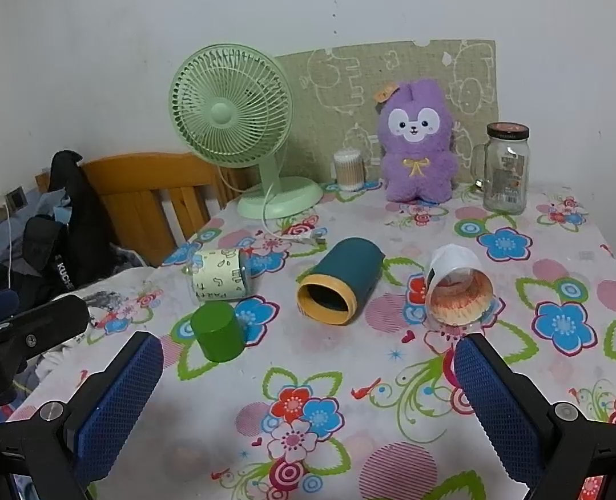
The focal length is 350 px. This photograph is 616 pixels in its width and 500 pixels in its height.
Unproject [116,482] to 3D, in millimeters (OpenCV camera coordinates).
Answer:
(-173, 214, 233)

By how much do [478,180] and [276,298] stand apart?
1.478ft

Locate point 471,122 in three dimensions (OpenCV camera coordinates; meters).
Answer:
(0.317, -0.244, 0.595)

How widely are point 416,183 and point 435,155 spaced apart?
6.0 centimetres

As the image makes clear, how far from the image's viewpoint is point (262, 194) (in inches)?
27.75

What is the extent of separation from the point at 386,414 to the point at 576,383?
186mm

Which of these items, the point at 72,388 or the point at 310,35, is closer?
the point at 72,388

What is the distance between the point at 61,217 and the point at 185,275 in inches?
27.46

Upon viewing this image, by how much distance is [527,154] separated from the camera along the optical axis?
46.3cm

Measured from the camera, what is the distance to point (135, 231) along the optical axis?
1.027m

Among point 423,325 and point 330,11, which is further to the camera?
point 330,11

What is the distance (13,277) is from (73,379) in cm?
82.0

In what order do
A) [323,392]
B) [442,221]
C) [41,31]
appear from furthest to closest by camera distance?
[41,31]
[442,221]
[323,392]

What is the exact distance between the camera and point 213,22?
643 mm

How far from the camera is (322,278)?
1.209 feet

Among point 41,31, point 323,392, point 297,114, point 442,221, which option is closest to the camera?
point 323,392

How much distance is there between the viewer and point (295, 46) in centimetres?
62.8

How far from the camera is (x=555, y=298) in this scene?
33.7 cm

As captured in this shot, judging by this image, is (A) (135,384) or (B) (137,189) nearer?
(A) (135,384)

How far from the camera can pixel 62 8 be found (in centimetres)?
71.2

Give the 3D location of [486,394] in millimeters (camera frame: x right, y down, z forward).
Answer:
(52, 43, 88)

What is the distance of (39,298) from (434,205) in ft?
3.393

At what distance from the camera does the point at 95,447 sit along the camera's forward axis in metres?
0.065
